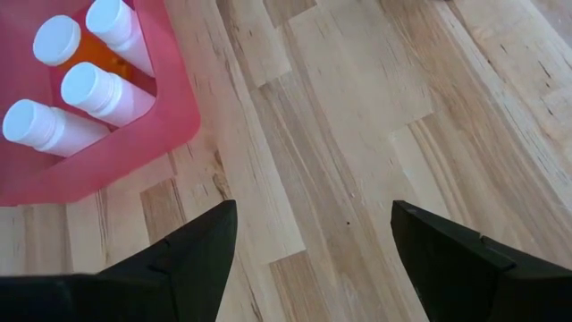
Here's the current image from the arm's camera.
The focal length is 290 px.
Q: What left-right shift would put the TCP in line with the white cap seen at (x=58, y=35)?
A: left: 21.0 cm
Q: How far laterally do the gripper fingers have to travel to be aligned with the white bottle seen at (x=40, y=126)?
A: left: 21.1 cm
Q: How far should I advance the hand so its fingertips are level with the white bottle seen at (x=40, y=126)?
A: 12.8 cm
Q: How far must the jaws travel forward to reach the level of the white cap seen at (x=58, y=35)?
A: 17.1 cm
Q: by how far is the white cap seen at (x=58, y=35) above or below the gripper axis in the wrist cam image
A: up: 7.1 cm
